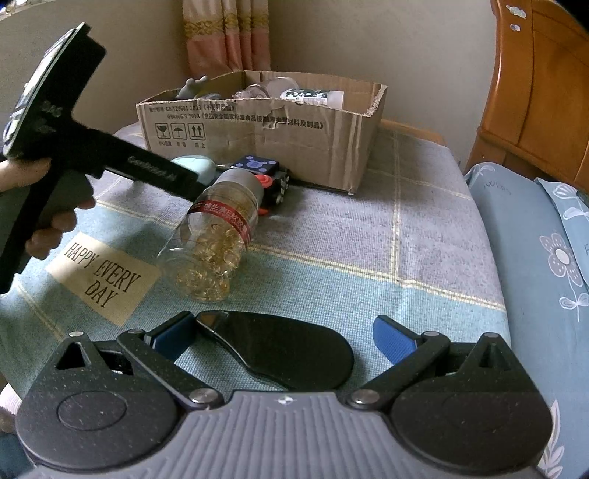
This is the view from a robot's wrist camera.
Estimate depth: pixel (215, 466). 3.5 cm
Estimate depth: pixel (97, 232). 20.8 cm
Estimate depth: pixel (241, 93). 36.1 cm
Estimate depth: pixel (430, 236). 21.0 cm
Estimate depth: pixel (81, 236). 20.4 cm
